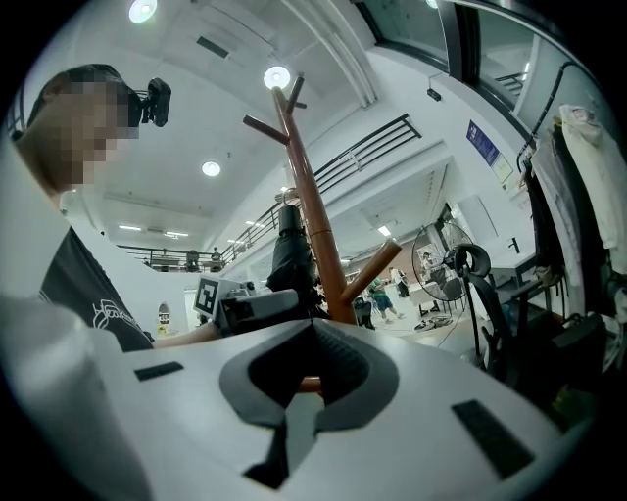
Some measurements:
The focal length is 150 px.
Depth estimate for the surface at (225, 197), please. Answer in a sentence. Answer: It's about 538 centimeters away.
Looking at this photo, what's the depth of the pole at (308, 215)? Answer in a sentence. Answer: It's roughly 19 centimeters from the lens.
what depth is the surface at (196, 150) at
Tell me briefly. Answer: Roughly 338 centimeters from the viewpoint.
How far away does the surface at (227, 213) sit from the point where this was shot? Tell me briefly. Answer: Close to 608 centimeters.
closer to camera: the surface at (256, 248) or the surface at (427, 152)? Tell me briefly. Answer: Should be the surface at (427, 152).
